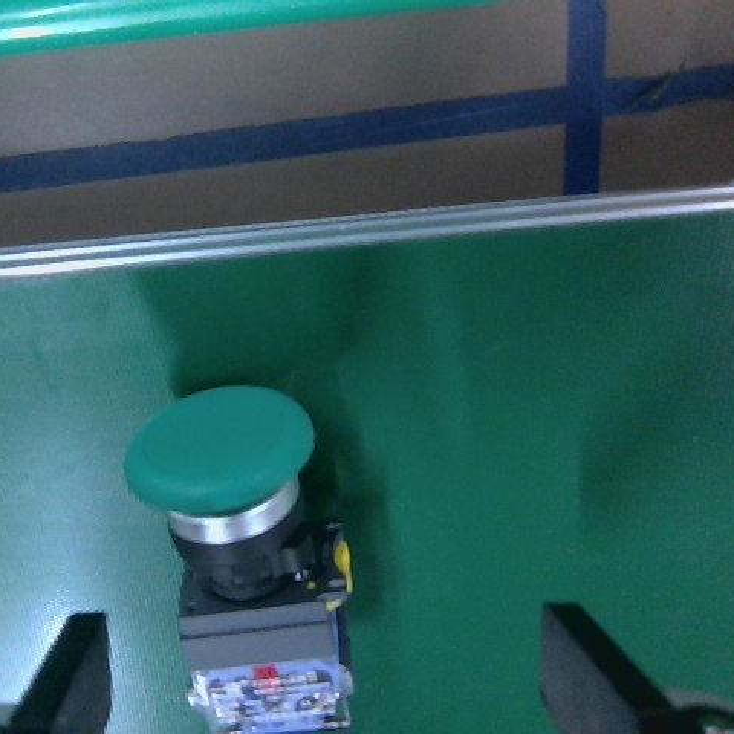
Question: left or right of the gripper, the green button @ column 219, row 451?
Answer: Left.

